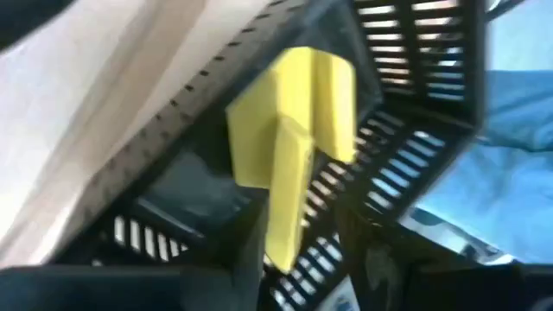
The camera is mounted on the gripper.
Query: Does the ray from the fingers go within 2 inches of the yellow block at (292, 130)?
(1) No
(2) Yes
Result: (2) Yes
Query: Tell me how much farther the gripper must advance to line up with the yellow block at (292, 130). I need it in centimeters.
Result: 1.3 centimeters
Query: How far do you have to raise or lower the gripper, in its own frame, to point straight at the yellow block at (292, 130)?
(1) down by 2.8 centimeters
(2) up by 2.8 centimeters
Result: (2) up by 2.8 centimeters
